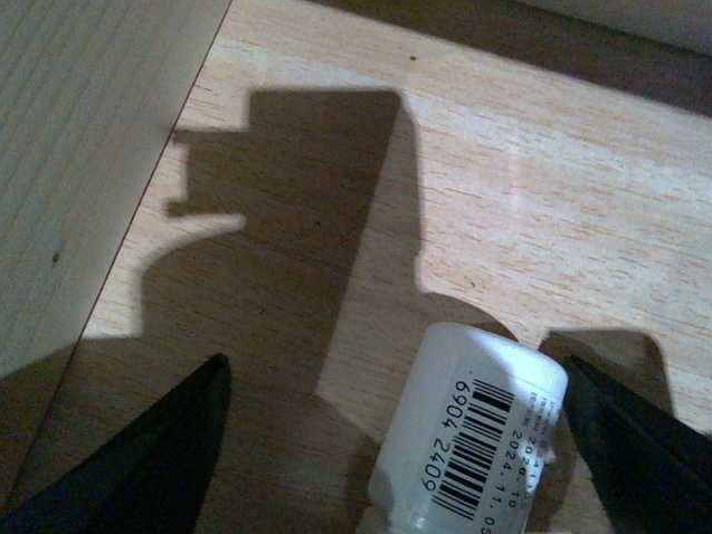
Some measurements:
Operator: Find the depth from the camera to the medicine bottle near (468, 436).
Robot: approximately 8 cm
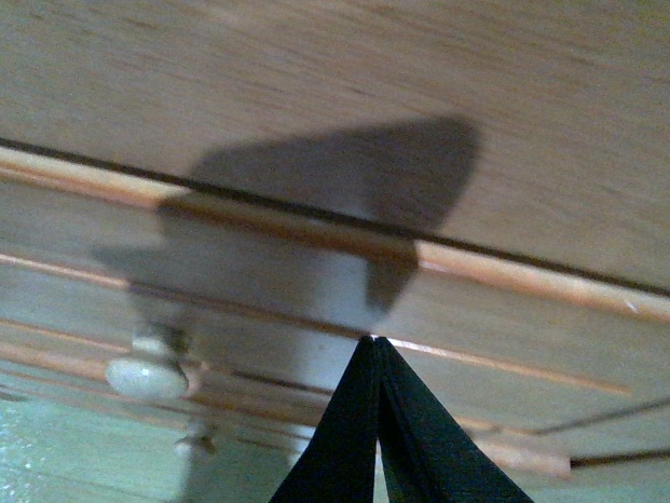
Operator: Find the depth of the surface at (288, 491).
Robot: approximately 6 cm
